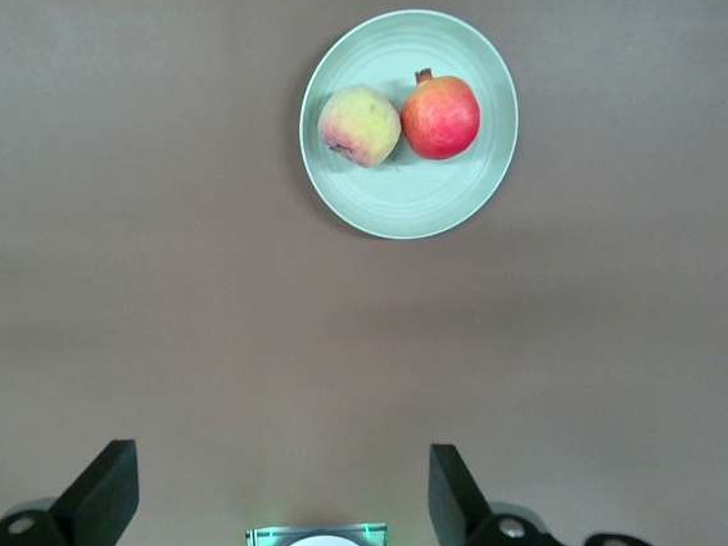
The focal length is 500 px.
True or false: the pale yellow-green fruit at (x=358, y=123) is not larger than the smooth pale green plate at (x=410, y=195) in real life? true
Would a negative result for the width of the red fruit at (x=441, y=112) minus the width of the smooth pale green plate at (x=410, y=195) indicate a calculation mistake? no
